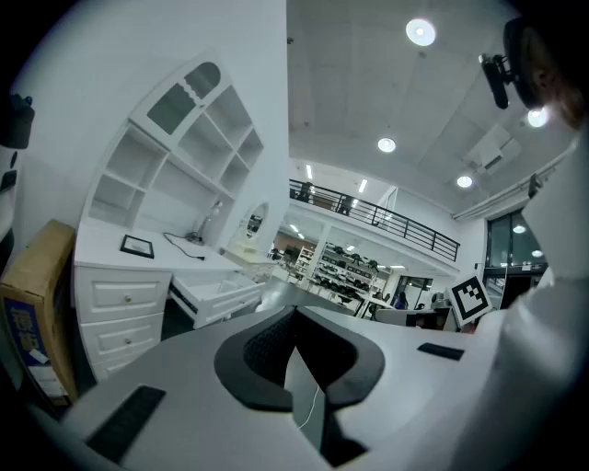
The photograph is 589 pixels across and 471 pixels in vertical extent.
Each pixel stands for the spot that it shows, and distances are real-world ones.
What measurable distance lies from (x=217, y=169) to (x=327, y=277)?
431.3 centimetres

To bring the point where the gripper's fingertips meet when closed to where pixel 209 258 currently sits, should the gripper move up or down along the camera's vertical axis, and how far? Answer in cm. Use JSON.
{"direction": "down", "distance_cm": 9.1}

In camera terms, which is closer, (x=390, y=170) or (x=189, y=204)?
(x=189, y=204)

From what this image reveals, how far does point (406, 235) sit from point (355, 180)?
9.530ft

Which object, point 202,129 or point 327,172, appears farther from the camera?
point 327,172

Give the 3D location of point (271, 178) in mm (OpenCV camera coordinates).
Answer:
(-355, -930, 2044)

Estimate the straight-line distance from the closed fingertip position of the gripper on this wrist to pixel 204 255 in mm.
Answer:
1023

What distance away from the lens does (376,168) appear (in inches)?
167.88

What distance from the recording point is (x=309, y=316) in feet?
0.285

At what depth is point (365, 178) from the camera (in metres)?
5.045

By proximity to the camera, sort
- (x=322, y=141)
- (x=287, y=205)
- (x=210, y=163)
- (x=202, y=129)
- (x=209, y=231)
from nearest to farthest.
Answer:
1. (x=202, y=129)
2. (x=210, y=163)
3. (x=209, y=231)
4. (x=287, y=205)
5. (x=322, y=141)

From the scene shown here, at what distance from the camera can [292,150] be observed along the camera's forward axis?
198.69 inches

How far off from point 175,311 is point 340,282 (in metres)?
4.572

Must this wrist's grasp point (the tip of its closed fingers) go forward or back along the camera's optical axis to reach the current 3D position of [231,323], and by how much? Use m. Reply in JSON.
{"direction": "back", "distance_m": 0.038}

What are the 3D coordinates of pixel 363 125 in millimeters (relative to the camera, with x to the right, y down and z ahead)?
(2261, -3631, 3482)

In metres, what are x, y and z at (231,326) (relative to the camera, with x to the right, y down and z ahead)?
(-0.037, 0.052, 0.070)

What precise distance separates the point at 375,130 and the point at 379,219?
300.5 centimetres

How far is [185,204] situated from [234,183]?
48.2 cm

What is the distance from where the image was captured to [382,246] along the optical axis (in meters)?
4.305

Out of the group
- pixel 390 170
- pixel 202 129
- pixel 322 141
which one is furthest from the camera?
pixel 322 141

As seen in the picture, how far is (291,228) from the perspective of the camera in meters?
5.906

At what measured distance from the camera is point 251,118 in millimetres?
935

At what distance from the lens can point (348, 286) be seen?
4.352m

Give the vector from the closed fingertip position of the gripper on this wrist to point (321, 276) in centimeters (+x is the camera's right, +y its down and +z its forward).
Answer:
(92.0, 124.8, 439.5)

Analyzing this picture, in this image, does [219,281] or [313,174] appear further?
[313,174]

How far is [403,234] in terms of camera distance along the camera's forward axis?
156.56 inches

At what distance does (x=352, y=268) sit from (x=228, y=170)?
4.451m
